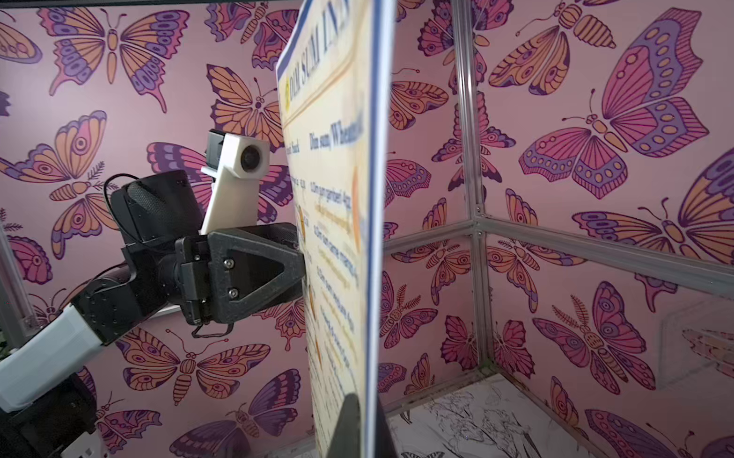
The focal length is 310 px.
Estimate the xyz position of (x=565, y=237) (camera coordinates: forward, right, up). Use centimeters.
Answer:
(60.5, 37.4, -1.5)

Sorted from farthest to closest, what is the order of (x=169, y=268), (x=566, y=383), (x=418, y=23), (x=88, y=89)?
(x=418, y=23)
(x=566, y=383)
(x=88, y=89)
(x=169, y=268)

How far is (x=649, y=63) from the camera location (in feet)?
1.492

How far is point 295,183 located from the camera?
177 mm

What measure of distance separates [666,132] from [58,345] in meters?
0.760

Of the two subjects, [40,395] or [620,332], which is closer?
[40,395]

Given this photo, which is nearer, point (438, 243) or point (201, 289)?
point (201, 289)

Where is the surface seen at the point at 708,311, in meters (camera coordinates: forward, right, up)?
(0.447, 0.472, -0.106)

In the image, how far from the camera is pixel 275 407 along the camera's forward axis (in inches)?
31.02

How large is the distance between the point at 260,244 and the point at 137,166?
1.886 feet

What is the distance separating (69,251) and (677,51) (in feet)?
3.421

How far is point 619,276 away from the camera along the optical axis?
553 mm

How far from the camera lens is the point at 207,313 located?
227mm

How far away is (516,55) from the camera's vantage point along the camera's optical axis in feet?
2.157

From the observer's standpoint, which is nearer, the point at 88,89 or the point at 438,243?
the point at 88,89

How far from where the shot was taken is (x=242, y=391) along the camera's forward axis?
755 mm

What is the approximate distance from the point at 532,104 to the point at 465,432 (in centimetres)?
67.6

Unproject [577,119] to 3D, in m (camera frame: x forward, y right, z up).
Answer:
(0.565, 0.370, 0.179)

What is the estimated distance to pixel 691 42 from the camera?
41.2 centimetres

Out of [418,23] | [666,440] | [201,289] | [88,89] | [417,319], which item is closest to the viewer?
[201,289]

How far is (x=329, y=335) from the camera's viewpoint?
0.132 m

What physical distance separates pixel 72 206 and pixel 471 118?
88.8 centimetres

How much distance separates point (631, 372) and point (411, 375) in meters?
0.501
